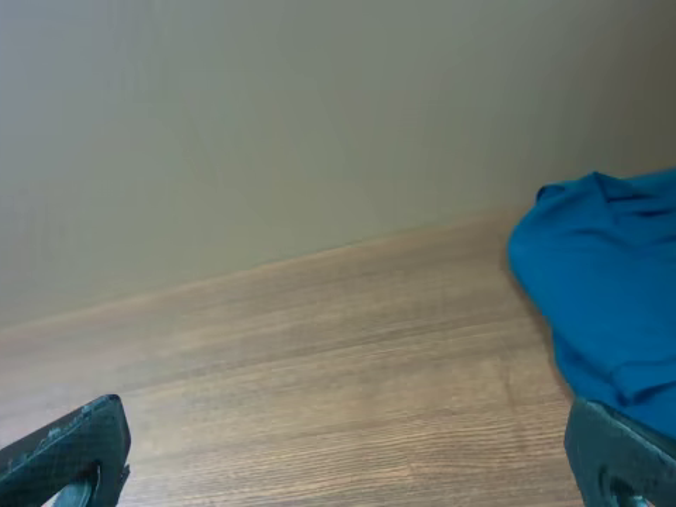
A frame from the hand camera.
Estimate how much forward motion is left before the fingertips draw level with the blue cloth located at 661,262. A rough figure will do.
263 mm
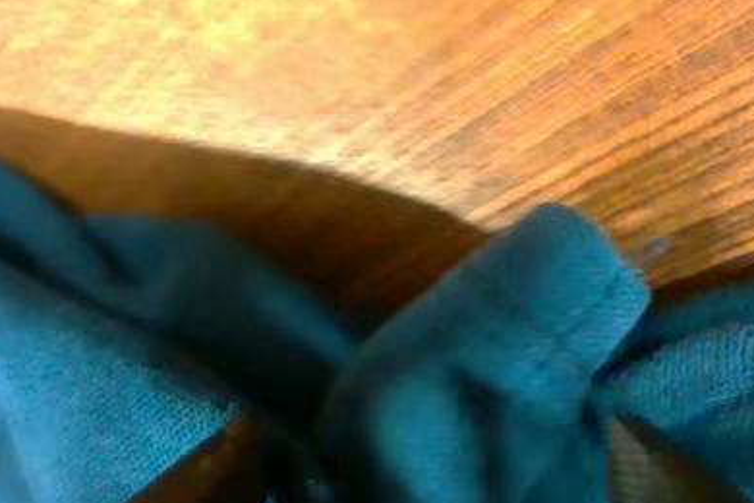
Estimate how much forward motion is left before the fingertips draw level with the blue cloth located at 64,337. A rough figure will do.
34 mm
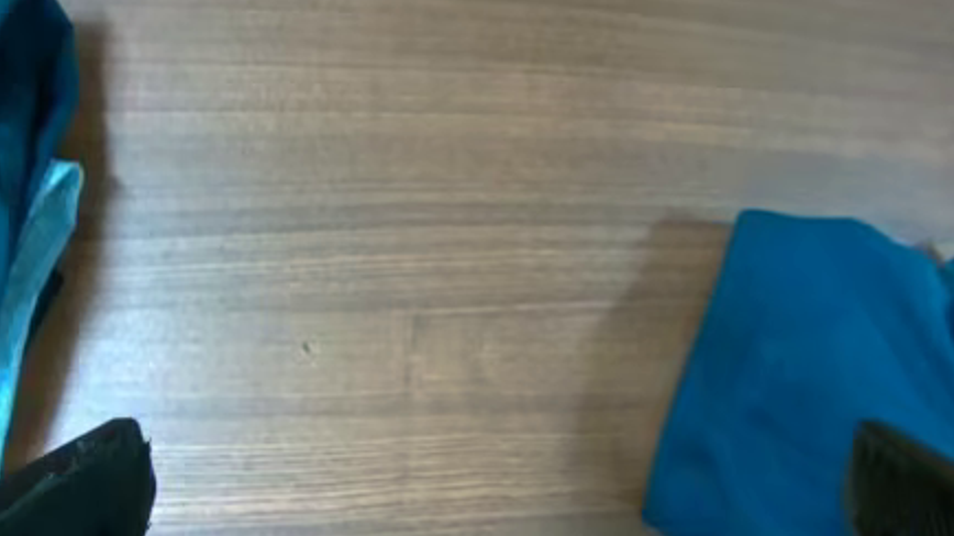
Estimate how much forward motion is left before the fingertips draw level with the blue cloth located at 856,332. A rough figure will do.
243 mm
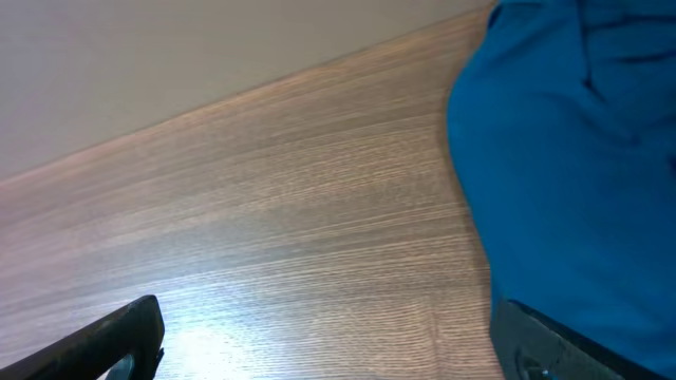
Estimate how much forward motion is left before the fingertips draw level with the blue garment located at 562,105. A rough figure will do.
193 mm
